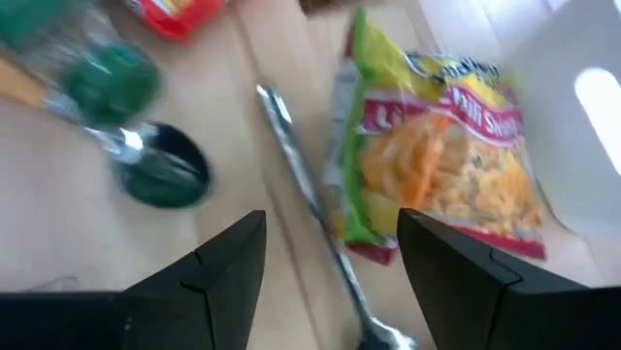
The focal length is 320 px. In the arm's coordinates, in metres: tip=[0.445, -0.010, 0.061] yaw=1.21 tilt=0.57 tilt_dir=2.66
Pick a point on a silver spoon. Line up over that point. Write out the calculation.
Silver spoon: pixel (294, 157)
Going straight down, the gripper lands at: (318, 231)
Gap right in the image ≈ -0.013 m
Gap up in the image ≈ 0.041 m
Image right, in the arm's axes = (cos(yaw), sin(yaw)) = (cos(1.21), sin(1.21)) = (0.353, 0.936)
Image up, in the arm's axes = (-sin(yaw), cos(yaw)) = (-0.936, 0.353)
Move = gap right * image right + gap up * image up = -0.013 * (0.353, 0.936) + 0.041 * (-0.936, 0.353) = (-0.043, 0.002) m
New position = tip + move = (0.445, -0.010) + (-0.043, 0.002) = (0.402, -0.008) m
Length of the move = sqrt((-0.043)^2 + 0.002^2) = 0.043 m
Lined up before the move (within 0.02 m)? 0.043 >= 0.02, so no
